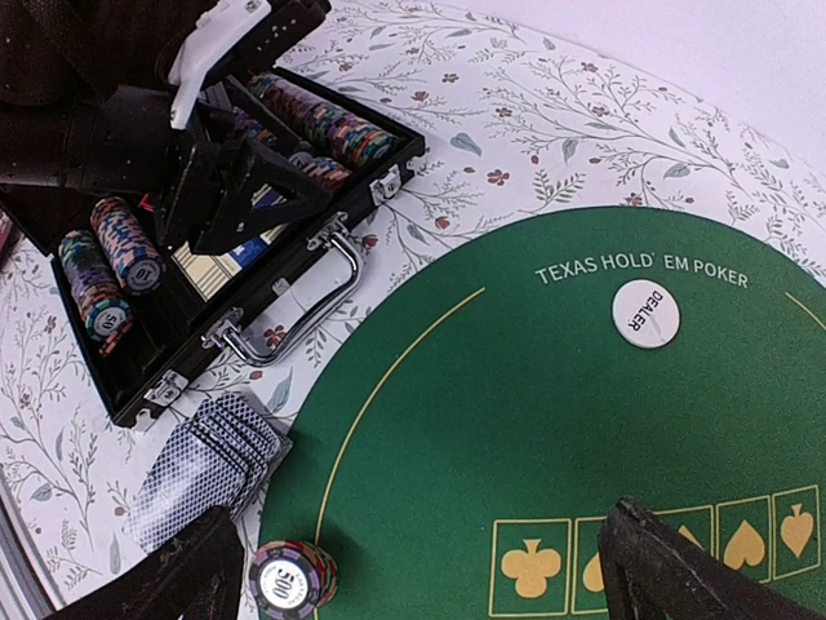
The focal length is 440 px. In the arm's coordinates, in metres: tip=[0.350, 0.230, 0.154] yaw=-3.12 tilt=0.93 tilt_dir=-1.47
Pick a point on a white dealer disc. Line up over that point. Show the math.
White dealer disc: at (647, 310)
Spot straight below the gripper: (449, 524)
Error right in the image ≈ 0.136 m
Error up in the image ≈ 0.118 m
Image right, in the arm's axes = (cos(yaw), sin(yaw)) = (cos(-3.12), sin(-3.12)) = (-1.000, -0.022)
Image up, in the arm's axes = (-sin(yaw), cos(yaw)) = (0.022, -1.000)
Move = error right · image right + error up · image up = 0.136 · (-1.000, -0.022) + 0.118 · (0.022, -1.000) = (-0.133, -0.121) m
Goal = tip + move = (0.350, 0.230) + (-0.133, -0.121) = (0.217, 0.109) m
Distance to move = √((-0.133)² + (-0.121)²) = 0.180 m
Lined up to begin with (within 0.02 m)? 0.180 ≥ 0.02, so no
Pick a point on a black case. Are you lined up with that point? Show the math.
Black case: at (152, 364)
Spot straight below the gripper: (449, 524)
Error right in the image ≈ -0.179 m
Error up in the image ≈ 0.087 m
Image right, in the arm's axes = (cos(yaw), sin(yaw)) = (cos(-3.12), sin(-3.12)) = (-1.000, -0.022)
Image up, in the arm's axes = (-sin(yaw), cos(yaw)) = (0.022, -1.000)
Move = error right · image right + error up · image up = -0.179 · (-1.000, -0.022) + 0.087 · (0.022, -1.000) = (0.181, -0.083) m
Goal = tip + move = (0.350, 0.230) + (0.181, -0.083) = (0.531, 0.147) m
Distance to move = √(0.181² + (-0.083)²) = 0.199 m
Lined up (within 0.02 m)? 0.199 ≥ 0.02, so no
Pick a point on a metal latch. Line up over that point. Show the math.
Metal latch: at (171, 386)
Spot straight below the gripper: (449, 524)
Error right in the image ≈ -0.174 m
Error up in the image ≈ 0.078 m
Image right, in the arm's axes = (cos(yaw), sin(yaw)) = (cos(-3.12), sin(-3.12)) = (-1.000, -0.022)
Image up, in the arm's axes = (-sin(yaw), cos(yaw)) = (0.022, -1.000)
Move = error right · image right + error up · image up = -0.174 · (-1.000, -0.022) + 0.078 · (0.022, -1.000) = (0.176, -0.074) m
Goal = tip + move = (0.350, 0.230) + (0.176, -0.074) = (0.526, 0.156) m
Distance to move = √(0.176² + (-0.074)²) = 0.191 m
Lined up to begin with (within 0.02 m)? 0.191 ≥ 0.02, so no
